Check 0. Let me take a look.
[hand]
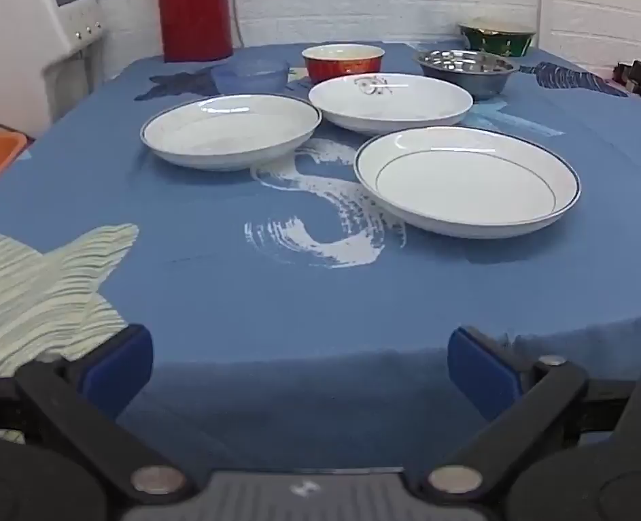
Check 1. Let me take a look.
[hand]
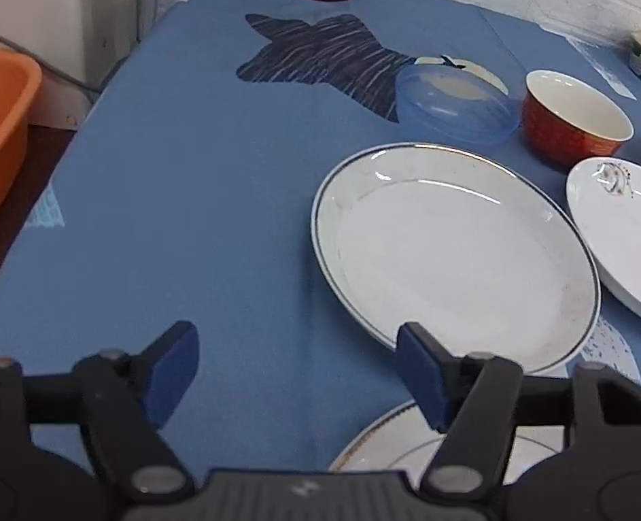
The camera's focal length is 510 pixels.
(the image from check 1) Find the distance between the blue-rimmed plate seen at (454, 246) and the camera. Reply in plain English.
The z-distance from the camera to the blue-rimmed plate seen at (454, 246) is 11.9 in.

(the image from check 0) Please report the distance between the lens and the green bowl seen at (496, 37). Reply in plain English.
The estimated depth of the green bowl seen at (496, 37) from the camera is 33.4 in.

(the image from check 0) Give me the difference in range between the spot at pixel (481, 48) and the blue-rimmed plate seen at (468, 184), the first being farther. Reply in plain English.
The spot at pixel (481, 48) is more remote from the camera than the blue-rimmed plate seen at (468, 184) by 19.1 in.

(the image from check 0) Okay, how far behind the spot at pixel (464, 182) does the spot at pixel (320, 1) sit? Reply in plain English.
Seen from the camera, the spot at pixel (320, 1) lies further off than the spot at pixel (464, 182) by about 21.1 in.

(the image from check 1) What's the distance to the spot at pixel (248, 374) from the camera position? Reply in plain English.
The spot at pixel (248, 374) has a depth from the camera of 9.3 in.

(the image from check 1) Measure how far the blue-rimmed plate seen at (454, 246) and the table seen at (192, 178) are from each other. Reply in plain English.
The blue-rimmed plate seen at (454, 246) and the table seen at (192, 178) sit about 6.7 in from each other.

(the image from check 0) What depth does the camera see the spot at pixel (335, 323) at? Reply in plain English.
The estimated depth of the spot at pixel (335, 323) from the camera is 11.0 in.

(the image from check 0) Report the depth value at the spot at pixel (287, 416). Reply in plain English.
The camera sees the spot at pixel (287, 416) at a depth of 10.3 in.

